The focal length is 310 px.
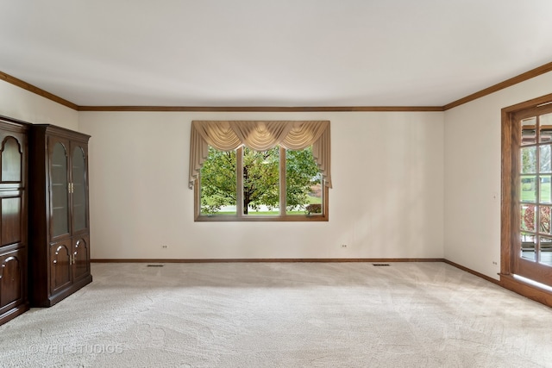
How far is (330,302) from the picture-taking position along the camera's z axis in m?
3.70

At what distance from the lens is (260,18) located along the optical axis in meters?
2.49

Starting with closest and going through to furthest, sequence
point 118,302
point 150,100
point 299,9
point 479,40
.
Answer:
point 299,9, point 479,40, point 118,302, point 150,100

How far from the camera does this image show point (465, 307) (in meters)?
3.54

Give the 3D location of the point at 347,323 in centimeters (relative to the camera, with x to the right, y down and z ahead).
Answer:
(73, 143, 314)

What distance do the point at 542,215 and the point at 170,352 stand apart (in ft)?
14.7

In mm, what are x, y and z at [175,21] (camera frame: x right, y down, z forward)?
(-833, -1351, 2533)

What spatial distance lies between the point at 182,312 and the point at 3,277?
6.17ft

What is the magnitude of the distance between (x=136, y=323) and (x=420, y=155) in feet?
16.9

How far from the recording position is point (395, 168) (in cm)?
560

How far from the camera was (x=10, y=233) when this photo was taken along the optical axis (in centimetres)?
333

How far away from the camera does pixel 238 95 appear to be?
15.7 feet

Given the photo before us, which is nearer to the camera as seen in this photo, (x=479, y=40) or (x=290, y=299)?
(x=479, y=40)

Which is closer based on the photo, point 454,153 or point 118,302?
point 118,302

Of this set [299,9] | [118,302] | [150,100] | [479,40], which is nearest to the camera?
[299,9]

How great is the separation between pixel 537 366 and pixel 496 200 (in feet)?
8.42

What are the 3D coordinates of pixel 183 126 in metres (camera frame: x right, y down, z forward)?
(-1.68, -1.05, 5.54)

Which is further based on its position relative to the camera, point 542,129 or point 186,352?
point 542,129

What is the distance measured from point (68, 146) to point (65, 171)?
325 mm

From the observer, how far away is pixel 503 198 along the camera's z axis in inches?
167

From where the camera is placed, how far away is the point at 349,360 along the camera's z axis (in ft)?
8.20

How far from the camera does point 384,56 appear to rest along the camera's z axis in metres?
3.29

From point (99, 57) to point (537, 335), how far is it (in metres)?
5.19
